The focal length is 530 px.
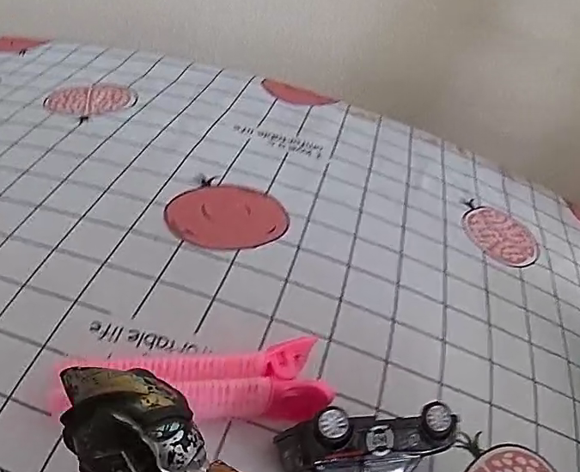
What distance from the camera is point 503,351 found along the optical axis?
0.274m

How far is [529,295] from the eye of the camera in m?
0.324

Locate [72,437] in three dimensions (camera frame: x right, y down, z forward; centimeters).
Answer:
(-4.8, 4.3, 10.3)

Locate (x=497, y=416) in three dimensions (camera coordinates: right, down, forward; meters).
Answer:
(0.104, 0.082, 0.236)

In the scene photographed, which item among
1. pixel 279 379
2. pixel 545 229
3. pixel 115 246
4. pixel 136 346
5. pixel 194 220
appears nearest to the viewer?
pixel 279 379

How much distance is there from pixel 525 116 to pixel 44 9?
515mm

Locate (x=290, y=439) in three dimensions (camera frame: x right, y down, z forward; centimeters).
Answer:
(0.1, 7.0, 17.4)

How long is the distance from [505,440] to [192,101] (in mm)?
331

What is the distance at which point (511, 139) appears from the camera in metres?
0.503

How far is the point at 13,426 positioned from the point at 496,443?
214 millimetres

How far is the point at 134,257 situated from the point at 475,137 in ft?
1.258

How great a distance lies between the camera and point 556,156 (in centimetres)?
49.7

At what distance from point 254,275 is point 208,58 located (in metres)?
0.342

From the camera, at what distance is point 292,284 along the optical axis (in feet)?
0.890

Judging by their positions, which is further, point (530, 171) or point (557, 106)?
point (530, 171)

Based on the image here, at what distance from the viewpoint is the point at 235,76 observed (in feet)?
1.537

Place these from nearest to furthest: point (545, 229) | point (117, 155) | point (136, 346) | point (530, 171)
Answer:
1. point (136, 346)
2. point (117, 155)
3. point (545, 229)
4. point (530, 171)

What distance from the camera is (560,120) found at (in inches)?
18.80

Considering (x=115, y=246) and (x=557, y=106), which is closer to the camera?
(x=115, y=246)

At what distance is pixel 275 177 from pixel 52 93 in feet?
0.666

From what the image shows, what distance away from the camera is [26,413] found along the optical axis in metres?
0.180

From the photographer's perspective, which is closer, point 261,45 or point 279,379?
point 279,379

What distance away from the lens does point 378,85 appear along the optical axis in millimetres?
511
